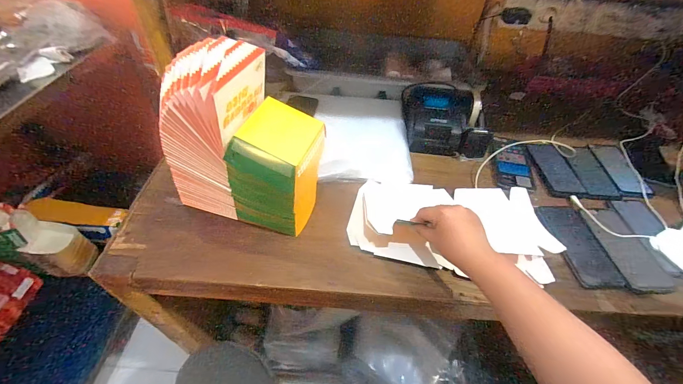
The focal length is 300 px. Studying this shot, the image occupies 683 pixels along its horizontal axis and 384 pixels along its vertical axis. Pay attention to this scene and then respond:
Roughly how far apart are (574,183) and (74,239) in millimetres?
1476

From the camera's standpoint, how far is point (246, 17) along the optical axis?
0.611 meters

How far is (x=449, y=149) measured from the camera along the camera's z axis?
67.2 centimetres

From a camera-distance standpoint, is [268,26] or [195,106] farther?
[268,26]

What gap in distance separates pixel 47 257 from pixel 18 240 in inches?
4.55

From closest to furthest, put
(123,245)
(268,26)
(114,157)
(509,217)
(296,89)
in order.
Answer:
(123,245) → (509,217) → (268,26) → (296,89) → (114,157)

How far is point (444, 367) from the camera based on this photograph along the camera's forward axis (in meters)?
0.774

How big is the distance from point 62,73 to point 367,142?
0.766 m

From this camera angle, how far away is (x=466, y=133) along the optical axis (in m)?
0.665

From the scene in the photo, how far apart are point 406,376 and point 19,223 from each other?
3.777 ft

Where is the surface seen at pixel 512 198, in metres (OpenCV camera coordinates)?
(0.332, 0.013, 0.575)

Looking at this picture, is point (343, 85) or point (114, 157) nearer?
point (343, 85)

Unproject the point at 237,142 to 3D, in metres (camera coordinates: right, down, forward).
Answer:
(-0.133, -0.064, 0.379)

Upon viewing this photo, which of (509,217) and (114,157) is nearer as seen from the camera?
(509,217)

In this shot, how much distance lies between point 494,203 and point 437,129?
0.677ft

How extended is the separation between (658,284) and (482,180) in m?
0.318

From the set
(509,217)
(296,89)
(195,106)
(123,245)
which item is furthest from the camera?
(296,89)

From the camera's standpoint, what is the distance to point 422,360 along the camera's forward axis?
769 mm

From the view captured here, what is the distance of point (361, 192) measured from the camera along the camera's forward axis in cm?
58.0

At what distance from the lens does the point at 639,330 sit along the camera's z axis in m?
0.411

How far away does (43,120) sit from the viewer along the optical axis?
0.740 m

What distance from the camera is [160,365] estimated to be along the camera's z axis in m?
1.001

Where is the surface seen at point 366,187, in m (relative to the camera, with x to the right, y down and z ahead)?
(0.050, -0.008, 0.588)
